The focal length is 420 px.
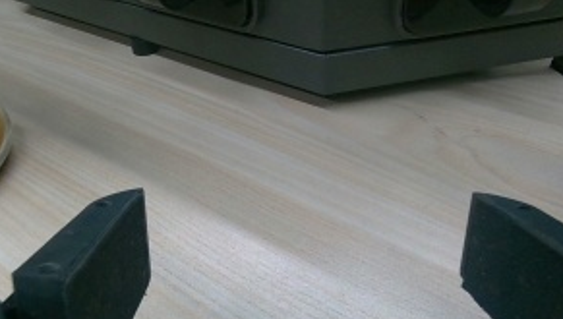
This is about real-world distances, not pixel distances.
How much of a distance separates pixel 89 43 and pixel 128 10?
0.04 metres

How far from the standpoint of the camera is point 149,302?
108mm

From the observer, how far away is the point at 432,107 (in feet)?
0.56

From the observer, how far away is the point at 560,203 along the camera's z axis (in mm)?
131

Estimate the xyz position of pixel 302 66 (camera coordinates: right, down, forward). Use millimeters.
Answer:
(8, -34, 160)

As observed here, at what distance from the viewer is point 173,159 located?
15.3 centimetres

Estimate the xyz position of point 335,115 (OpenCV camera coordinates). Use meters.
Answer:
(0.021, -0.017, 0.170)

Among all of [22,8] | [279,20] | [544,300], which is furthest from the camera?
[22,8]

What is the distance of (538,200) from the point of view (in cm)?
13.2

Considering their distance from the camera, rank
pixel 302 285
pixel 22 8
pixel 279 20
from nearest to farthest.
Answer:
pixel 302 285
pixel 279 20
pixel 22 8

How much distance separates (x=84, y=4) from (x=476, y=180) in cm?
20.5

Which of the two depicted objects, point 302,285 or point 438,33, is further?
point 438,33

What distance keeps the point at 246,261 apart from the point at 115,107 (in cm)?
10.2

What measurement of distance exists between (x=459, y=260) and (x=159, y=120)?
0.12 metres

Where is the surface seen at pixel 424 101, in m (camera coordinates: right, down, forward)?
(0.058, -0.023, 0.175)

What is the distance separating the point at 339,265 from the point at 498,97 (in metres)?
0.11

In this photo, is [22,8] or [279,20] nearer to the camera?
[279,20]

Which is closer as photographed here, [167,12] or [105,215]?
[105,215]

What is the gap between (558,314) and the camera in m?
0.06

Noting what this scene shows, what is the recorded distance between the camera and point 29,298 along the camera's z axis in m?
0.05

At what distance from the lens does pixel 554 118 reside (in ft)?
0.54

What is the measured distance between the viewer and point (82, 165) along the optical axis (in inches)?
5.97

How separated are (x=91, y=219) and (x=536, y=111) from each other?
0.17m
